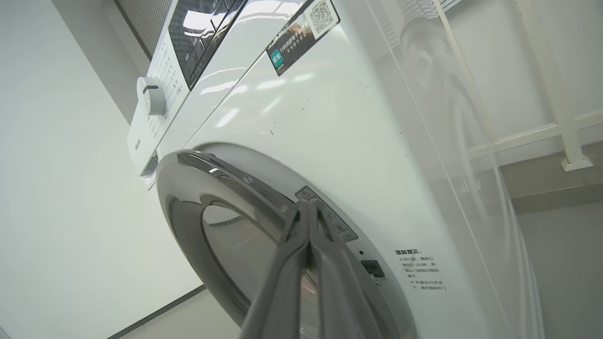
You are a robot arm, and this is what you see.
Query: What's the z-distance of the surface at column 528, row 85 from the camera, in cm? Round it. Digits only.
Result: 72
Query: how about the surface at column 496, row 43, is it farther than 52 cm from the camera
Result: yes
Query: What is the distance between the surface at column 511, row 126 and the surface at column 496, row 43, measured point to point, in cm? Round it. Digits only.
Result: 29
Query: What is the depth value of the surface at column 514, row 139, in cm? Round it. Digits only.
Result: 79
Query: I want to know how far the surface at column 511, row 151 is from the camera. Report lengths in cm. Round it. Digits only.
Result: 77
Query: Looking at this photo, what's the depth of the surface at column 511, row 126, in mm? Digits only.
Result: 792
